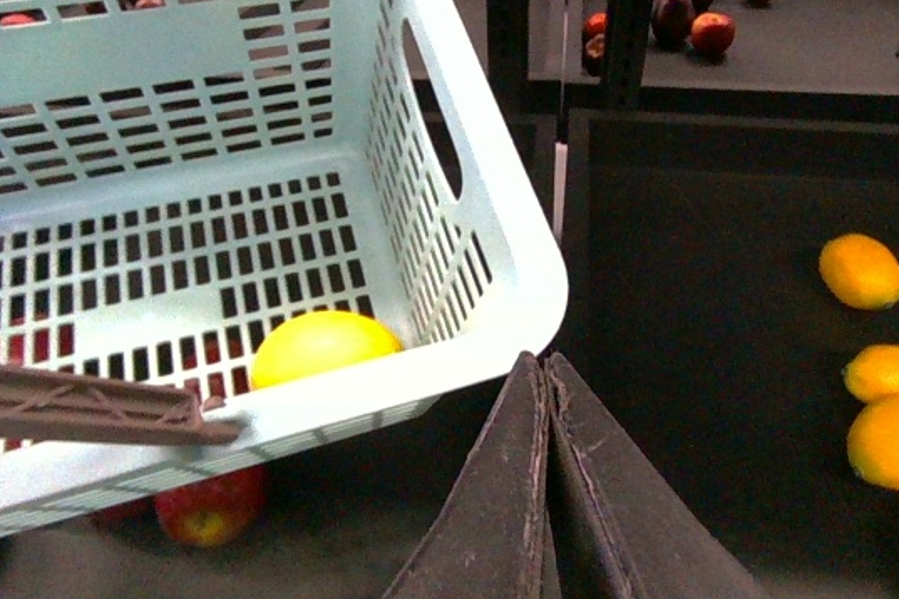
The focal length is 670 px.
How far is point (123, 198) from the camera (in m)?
0.454
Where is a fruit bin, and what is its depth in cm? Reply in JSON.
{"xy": [186, 173], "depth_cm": 46.2}
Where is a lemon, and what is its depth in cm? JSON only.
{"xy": [312, 343], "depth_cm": 34.9}
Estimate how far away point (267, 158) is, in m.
0.474
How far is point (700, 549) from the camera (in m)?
0.063
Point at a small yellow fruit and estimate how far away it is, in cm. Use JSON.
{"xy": [859, 268], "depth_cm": 64.2}
